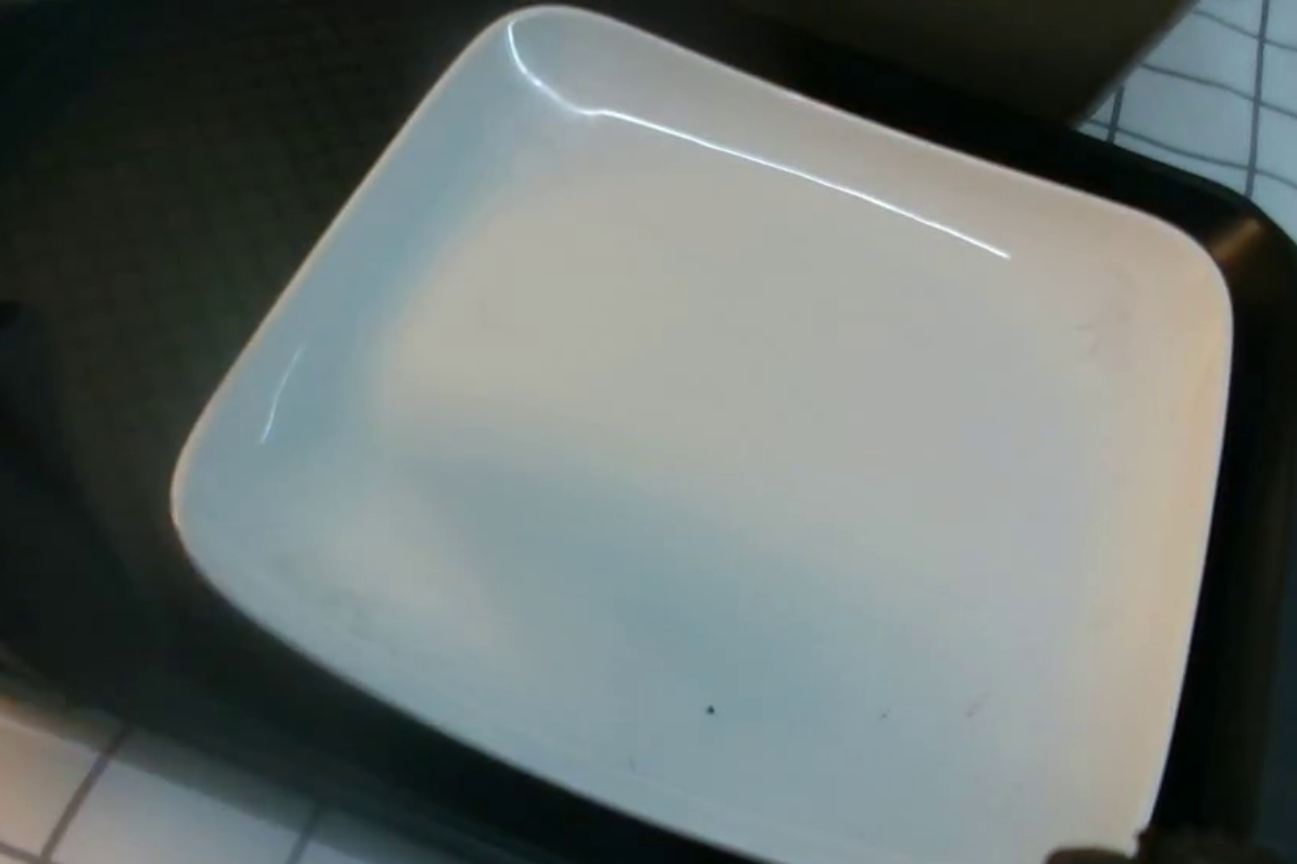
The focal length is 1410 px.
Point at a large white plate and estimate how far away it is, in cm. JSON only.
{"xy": [702, 456], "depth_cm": 39.6}
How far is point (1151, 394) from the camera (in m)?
0.424
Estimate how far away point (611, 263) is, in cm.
42.8
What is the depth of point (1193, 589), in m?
0.381
